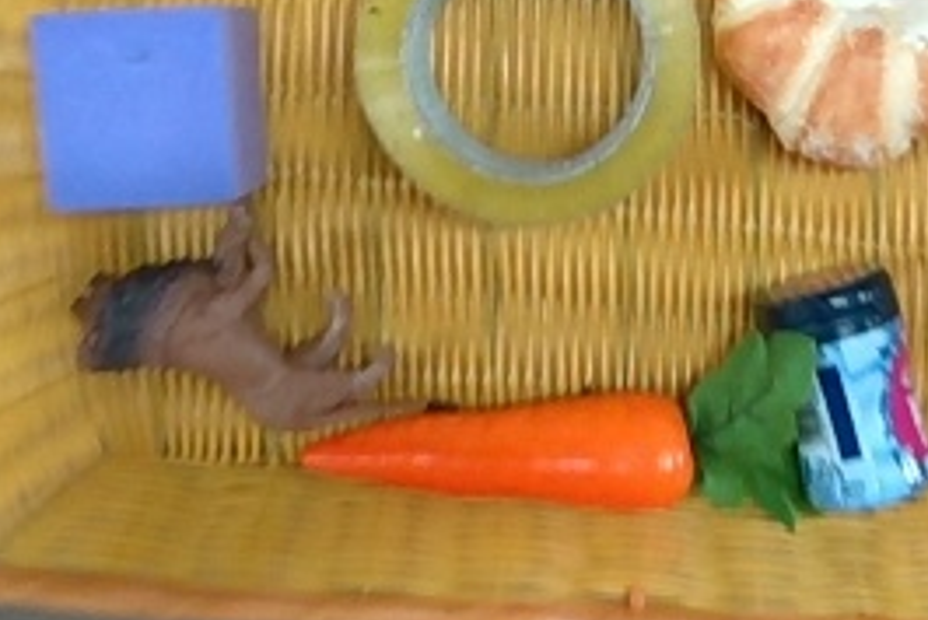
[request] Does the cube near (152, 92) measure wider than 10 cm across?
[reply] no
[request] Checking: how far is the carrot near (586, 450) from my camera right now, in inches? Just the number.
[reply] 19
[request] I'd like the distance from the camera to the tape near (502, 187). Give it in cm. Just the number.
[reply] 44
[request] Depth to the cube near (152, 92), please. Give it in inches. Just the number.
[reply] 17
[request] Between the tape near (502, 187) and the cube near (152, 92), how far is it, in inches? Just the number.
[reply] 4
